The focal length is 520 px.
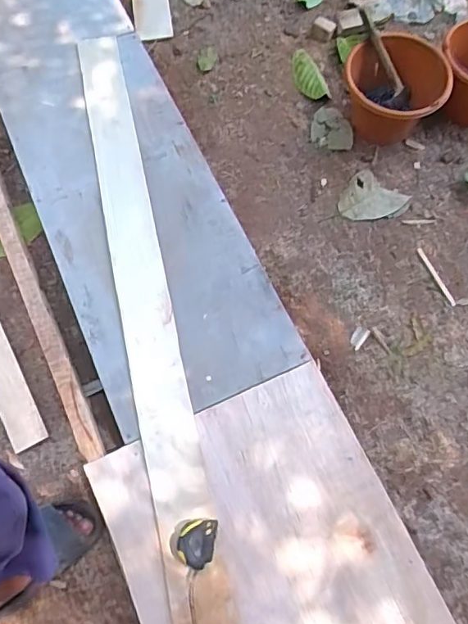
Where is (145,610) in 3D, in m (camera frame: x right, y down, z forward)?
(-0.150, 0.507, 0.876)

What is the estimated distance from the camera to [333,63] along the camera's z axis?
1.433 metres

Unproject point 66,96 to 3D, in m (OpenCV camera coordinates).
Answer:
(-0.415, -0.536, 1.283)

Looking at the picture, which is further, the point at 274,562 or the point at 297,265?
the point at 297,265

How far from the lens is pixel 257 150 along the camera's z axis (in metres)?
1.340

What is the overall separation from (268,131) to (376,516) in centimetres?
95.9

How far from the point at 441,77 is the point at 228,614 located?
1.258 metres

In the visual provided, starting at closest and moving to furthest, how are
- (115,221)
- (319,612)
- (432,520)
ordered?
1. (319,612)
2. (432,520)
3. (115,221)

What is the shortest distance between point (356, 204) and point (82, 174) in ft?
2.140

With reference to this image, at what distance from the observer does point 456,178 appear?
1.312m

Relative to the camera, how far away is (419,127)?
1.383 meters

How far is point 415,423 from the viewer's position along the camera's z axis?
1.080 metres

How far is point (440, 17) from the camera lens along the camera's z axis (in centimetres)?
153.0

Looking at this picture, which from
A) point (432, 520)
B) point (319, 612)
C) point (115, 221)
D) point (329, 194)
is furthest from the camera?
point (329, 194)

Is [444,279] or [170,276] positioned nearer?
[170,276]

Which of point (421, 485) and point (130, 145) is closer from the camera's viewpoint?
point (421, 485)

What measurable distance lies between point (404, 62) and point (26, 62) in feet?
3.122

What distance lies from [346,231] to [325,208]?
80 millimetres

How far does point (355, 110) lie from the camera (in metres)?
1.351

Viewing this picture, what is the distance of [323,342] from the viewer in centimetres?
113.1

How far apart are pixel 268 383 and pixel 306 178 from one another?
1.848 feet

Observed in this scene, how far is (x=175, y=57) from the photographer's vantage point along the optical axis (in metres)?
1.439

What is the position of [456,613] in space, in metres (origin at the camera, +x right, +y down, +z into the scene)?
(0.412, 0.560, 0.958)
